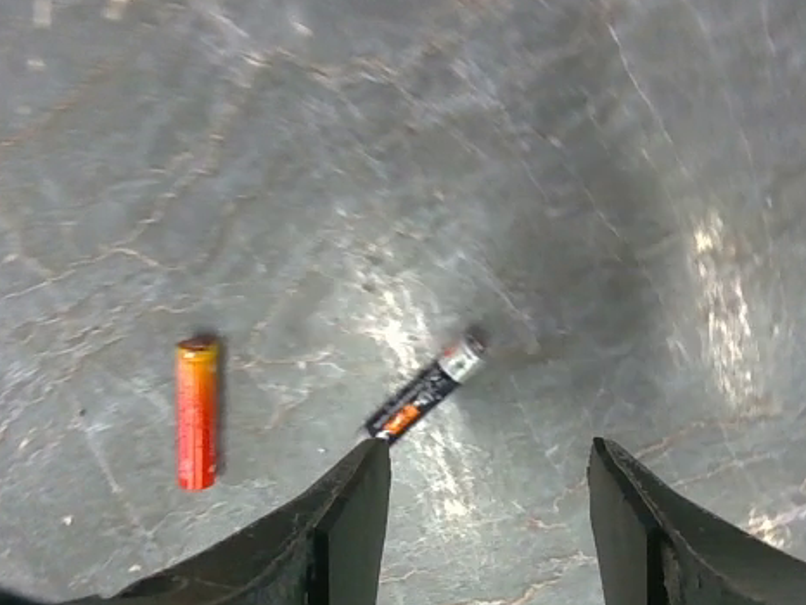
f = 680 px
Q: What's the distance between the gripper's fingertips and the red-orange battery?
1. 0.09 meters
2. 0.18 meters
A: 1. 0.09 meters
